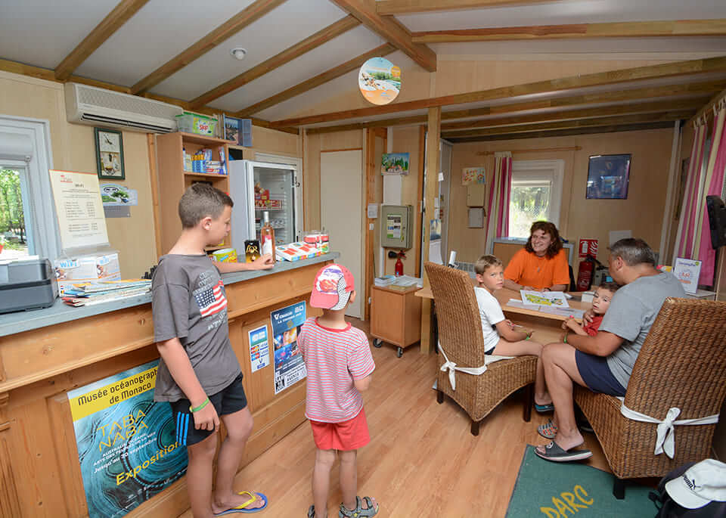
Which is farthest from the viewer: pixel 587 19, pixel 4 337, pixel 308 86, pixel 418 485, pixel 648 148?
pixel 648 148

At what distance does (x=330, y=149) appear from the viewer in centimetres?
448

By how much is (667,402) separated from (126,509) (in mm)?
2352

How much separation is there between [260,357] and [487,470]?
4.61ft

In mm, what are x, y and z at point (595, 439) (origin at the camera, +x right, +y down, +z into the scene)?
(1443, 1121, 2215)

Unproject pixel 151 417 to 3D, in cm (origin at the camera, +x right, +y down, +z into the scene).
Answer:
(-89, 67, 151)

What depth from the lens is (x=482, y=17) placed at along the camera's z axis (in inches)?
93.1

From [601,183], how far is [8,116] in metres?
5.65

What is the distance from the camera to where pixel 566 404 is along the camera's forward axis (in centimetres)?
204

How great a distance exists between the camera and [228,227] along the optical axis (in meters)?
1.43

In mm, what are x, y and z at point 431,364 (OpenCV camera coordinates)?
(622, 962, 3242)

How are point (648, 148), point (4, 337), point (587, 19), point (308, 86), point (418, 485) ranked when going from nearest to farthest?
point (4, 337) < point (418, 485) < point (587, 19) < point (308, 86) < point (648, 148)

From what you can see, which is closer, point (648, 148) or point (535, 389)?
point (535, 389)

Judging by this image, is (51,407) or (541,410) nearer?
(51,407)

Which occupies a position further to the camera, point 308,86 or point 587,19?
point 308,86

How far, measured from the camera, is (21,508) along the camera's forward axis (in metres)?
1.15

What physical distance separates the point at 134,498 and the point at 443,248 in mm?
4663

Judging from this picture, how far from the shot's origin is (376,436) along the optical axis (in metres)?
2.25

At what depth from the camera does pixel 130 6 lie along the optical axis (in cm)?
199

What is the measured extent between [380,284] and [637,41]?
2.61 m

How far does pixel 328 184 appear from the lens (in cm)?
453

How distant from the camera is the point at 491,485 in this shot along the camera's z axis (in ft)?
6.09

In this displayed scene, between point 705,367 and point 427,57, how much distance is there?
2.78 metres
